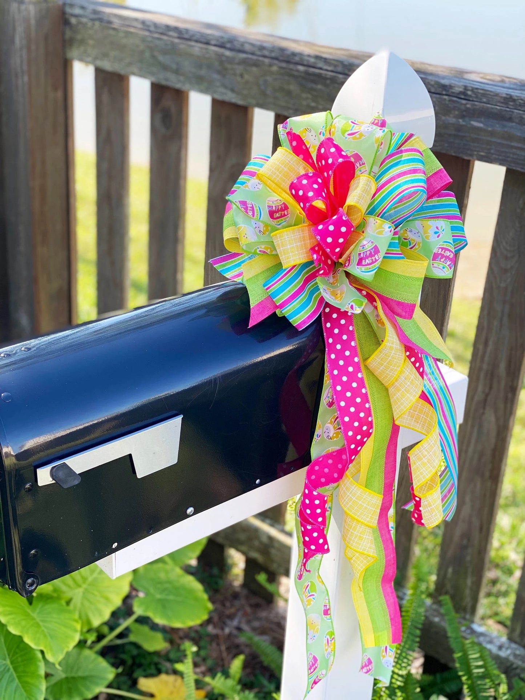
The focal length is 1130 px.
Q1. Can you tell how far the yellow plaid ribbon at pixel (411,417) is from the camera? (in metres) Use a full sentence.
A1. Along the camera's viewing axis, the yellow plaid ribbon at pixel (411,417) is 1.44 m out.

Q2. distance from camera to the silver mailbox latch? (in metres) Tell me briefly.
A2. The silver mailbox latch sits 1.26 m from the camera.

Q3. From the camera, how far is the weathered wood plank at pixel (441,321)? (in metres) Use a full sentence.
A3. The weathered wood plank at pixel (441,321) sits 1.97 m from the camera.

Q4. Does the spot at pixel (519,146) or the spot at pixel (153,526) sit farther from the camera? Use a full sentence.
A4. Of the spot at pixel (519,146) and the spot at pixel (153,526), the one farther from the camera is the spot at pixel (519,146).

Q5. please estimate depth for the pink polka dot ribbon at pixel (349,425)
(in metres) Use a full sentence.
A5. The depth of the pink polka dot ribbon at pixel (349,425) is 1.39 m.

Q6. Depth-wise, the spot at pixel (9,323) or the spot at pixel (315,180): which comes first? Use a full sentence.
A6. In the comparison between the spot at pixel (9,323) and the spot at pixel (315,180), the closer to the camera is the spot at pixel (315,180).

